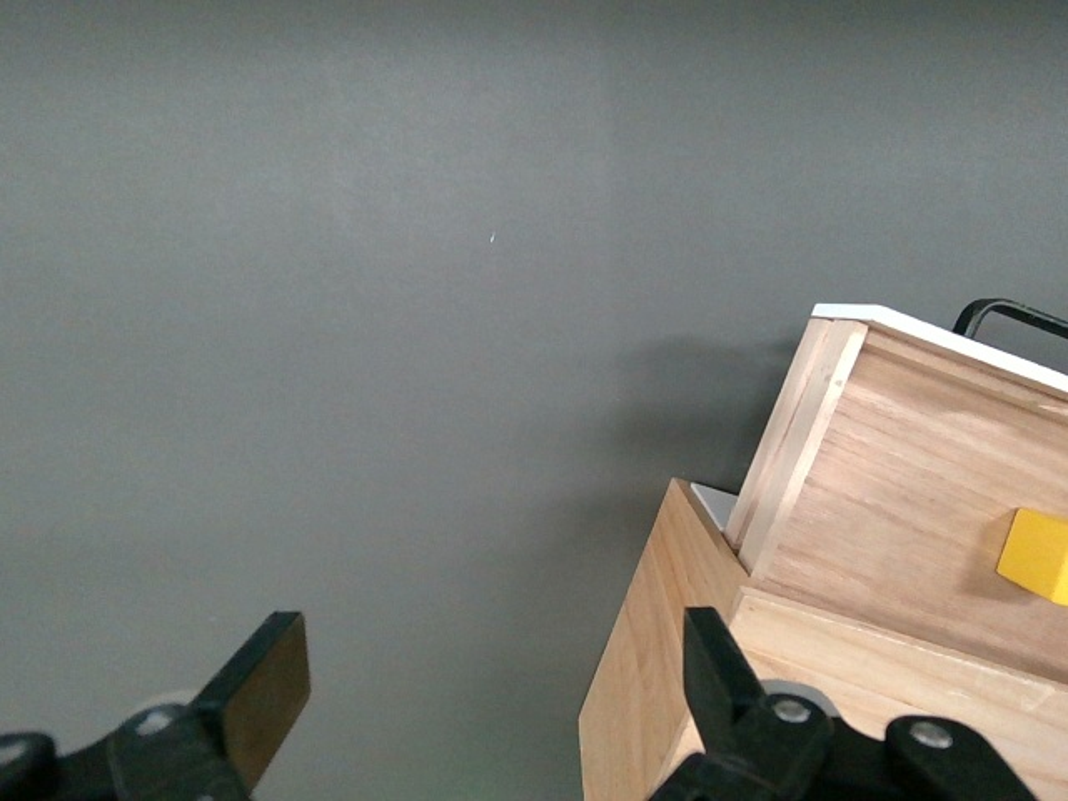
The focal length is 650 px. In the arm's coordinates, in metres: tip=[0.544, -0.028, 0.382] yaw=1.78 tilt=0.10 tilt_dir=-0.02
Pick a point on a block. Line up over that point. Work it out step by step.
Block: pixel (1032, 563)
Spot straight below the gripper: (537, 396)
Offset right in the picture ≈ 0.325 m
Offset up in the picture ≈ -0.092 m
Picture right, in the arm's axes = (cos(yaw), sin(yaw)) = (cos(1.78), sin(1.78)) = (-0.208, 0.978)
Picture up, in the arm's axes = (-sin(yaw), cos(yaw)) = (-0.978, -0.208)
Move = offset right * picture right + offset up * picture up = 0.325 * (-0.208, 0.978) + (-0.092) * (-0.978, -0.208) = (0.022, 0.337) m
Target = tip + move = (0.544, -0.028) + (0.022, 0.337) = (0.566, 0.309) m
Length of the move = sqrt(0.022^2 + 0.337^2) = 0.338 m
Already lined up (within 0.02 m)? 0.338 >= 0.02, so no
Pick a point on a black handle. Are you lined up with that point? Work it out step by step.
Black handle: pixel (977, 309)
Spot straight below the gripper: (537, 396)
Offset right in the picture ≈ 0.272 m
Offset up in the picture ≈ 0.073 m
Picture right, in the arm's axes = (cos(yaw), sin(yaw)) = (cos(1.78), sin(1.78)) = (-0.208, 0.978)
Picture up, in the arm's axes = (-sin(yaw), cos(yaw)) = (-0.978, -0.208)
Move = offset right * picture right + offset up * picture up = 0.272 * (-0.208, 0.978) + 0.073 * (-0.978, -0.208) = (-0.128, 0.251) m
Target = tip + move = (0.544, -0.028) + (-0.128, 0.251) = (0.416, 0.223) m
Length of the move = sqrt((-0.128)^2 + 0.251^2) = 0.282 m
Lined up (within 0.02 m)? 0.282 >= 0.02, so no
